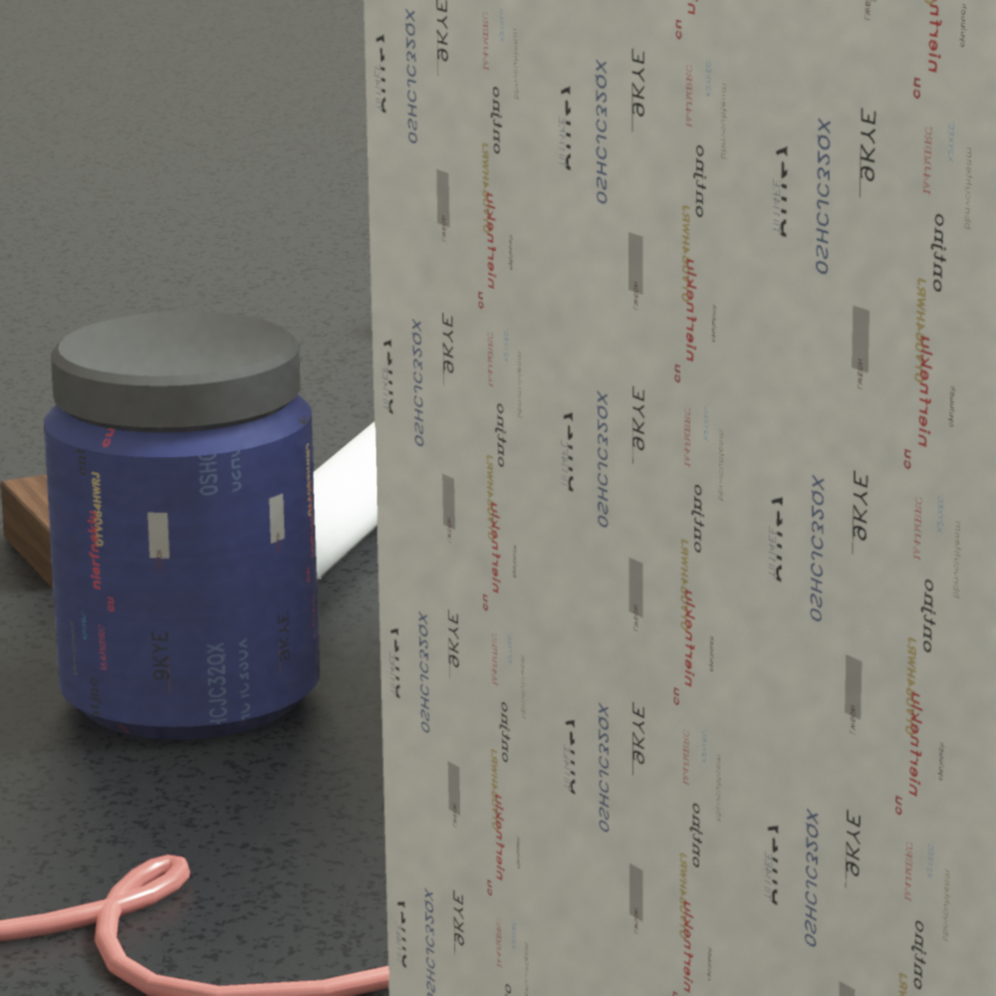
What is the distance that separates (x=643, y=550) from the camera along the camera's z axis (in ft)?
2.051

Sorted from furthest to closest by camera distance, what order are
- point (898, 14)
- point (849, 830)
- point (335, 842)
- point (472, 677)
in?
point (335, 842)
point (472, 677)
point (849, 830)
point (898, 14)

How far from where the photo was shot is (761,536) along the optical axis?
0.595 meters

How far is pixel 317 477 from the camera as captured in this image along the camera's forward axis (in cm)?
103.6

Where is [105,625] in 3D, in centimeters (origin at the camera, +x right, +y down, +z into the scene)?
(-10.2, 3.3, 90.1)

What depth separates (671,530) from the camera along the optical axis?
2.024ft

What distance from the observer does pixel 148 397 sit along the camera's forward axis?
879 millimetres

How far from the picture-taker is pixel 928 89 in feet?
1.764

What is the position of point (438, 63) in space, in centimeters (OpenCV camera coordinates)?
(-1.1, -8.1, 65.0)

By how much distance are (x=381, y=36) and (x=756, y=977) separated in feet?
0.627

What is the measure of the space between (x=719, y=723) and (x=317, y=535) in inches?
15.73

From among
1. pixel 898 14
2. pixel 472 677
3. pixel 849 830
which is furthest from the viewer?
pixel 472 677

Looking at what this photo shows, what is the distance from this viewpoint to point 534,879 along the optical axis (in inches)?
26.68

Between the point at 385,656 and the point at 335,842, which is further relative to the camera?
the point at 335,842

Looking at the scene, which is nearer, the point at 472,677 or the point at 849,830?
the point at 849,830

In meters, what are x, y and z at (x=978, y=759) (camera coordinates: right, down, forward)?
(0.077, 0.042, 0.559)

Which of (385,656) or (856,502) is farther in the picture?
(385,656)

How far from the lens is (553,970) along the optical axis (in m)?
0.678

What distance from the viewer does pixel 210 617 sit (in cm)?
89.6

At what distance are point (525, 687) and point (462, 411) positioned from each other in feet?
0.178

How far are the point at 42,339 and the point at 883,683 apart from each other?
2.433 ft

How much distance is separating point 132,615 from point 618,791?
276 millimetres

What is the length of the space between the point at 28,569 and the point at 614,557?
0.436 meters
